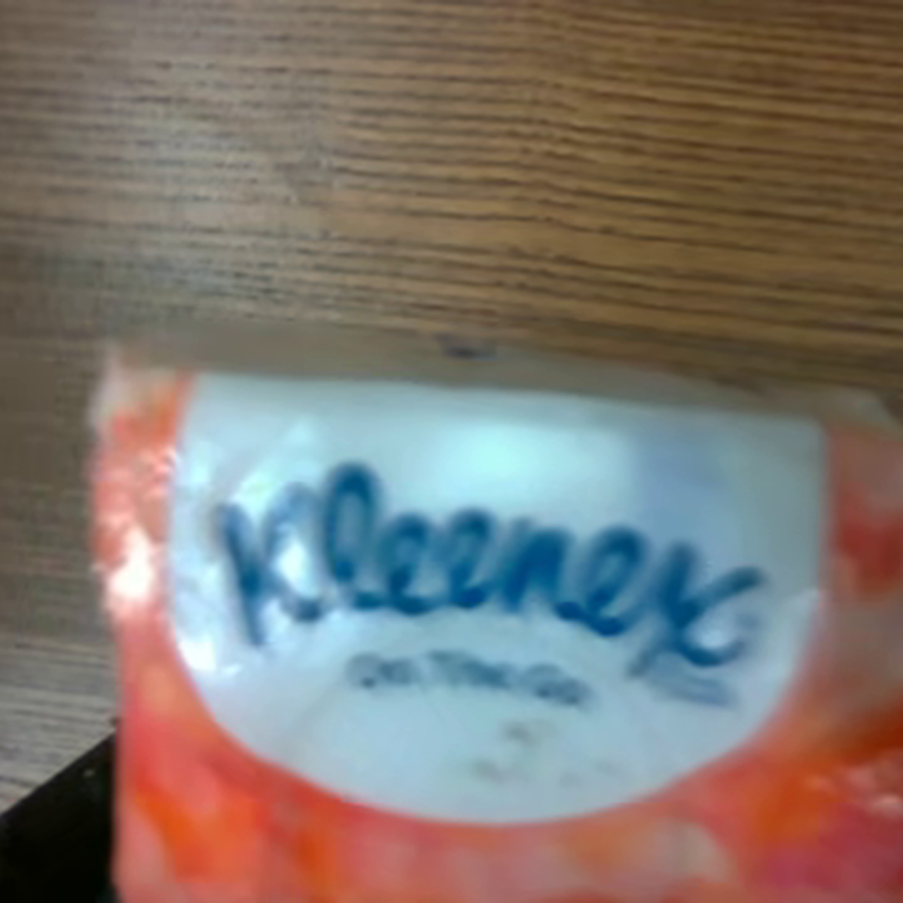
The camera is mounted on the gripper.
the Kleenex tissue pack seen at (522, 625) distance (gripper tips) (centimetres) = 4.3
